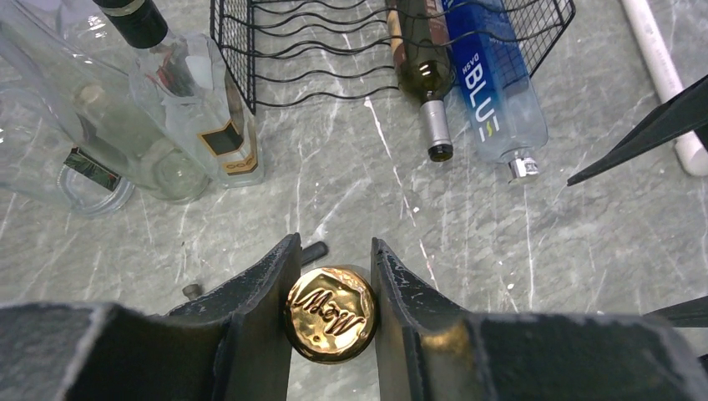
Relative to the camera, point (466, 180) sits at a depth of 0.46 meters.
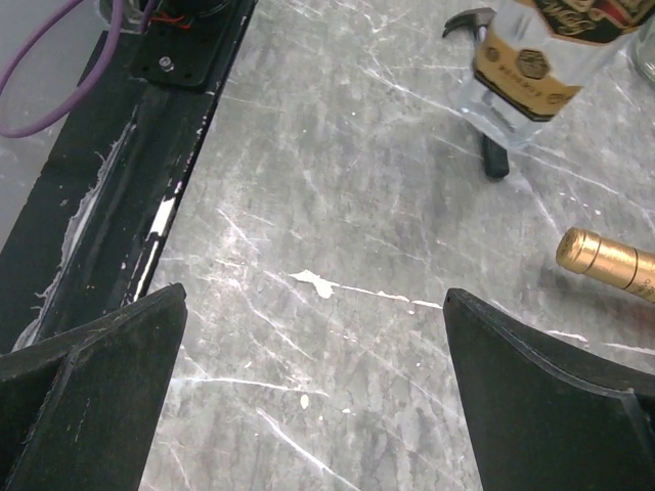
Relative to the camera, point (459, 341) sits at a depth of 0.13 meters.
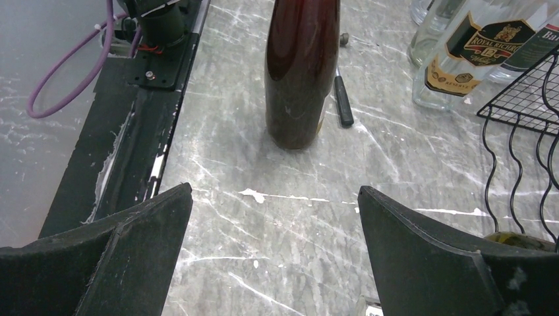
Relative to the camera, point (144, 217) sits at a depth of 0.10 meters.
